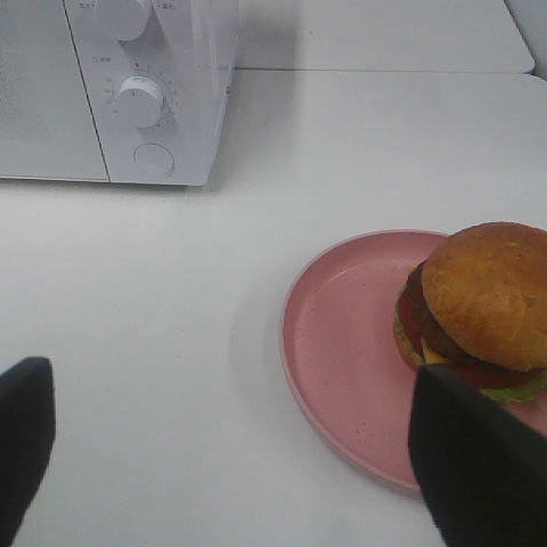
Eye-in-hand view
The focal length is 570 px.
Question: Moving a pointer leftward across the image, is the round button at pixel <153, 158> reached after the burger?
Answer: Yes

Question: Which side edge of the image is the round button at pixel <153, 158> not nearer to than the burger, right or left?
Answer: Right

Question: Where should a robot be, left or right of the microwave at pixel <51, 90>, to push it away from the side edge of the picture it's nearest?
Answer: Left

